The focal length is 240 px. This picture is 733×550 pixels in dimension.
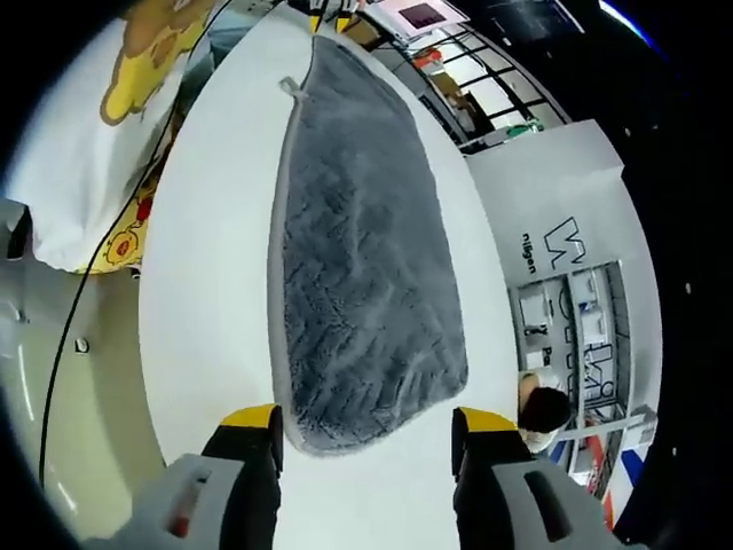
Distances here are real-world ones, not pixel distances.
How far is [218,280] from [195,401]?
0.237 ft

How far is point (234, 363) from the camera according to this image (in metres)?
0.121

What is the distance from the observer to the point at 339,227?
203mm

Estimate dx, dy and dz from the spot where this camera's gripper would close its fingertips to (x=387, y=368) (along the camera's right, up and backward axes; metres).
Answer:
(0.005, -0.010, -0.079)

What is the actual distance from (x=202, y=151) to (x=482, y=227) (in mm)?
917

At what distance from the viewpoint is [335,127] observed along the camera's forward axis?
234 mm

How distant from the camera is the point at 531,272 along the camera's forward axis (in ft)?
6.886

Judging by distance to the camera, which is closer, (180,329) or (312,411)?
(180,329)

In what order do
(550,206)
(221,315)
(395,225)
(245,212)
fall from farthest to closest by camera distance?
(550,206)
(395,225)
(245,212)
(221,315)

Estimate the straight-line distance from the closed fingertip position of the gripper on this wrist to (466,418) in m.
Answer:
0.051

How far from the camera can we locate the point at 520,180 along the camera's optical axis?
6.816 ft

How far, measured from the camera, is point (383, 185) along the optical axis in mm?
281

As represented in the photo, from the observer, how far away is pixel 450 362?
30.9 centimetres

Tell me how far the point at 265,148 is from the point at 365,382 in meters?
0.216

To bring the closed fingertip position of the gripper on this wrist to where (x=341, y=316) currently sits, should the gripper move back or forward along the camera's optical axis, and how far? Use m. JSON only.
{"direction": "forward", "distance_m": 0.054}

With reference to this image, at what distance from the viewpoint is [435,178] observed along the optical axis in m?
0.512

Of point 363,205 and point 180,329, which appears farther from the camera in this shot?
point 363,205

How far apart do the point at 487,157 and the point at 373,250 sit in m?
2.908

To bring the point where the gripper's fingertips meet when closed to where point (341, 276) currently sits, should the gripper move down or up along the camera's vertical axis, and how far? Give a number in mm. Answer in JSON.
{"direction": "up", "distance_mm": 70}

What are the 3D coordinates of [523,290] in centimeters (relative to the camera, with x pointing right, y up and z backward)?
(148.8, 3.9, -197.8)

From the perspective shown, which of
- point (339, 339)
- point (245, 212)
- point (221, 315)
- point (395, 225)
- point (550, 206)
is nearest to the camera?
point (221, 315)

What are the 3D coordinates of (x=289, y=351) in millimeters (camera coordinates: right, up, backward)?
(-51, -36, -145)

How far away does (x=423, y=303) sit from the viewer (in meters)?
0.285

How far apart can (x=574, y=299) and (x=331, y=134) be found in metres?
2.303

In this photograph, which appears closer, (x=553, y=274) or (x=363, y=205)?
(x=363, y=205)

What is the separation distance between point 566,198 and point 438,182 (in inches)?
95.88

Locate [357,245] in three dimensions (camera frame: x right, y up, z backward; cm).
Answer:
(-1.0, 4.4, -21.7)
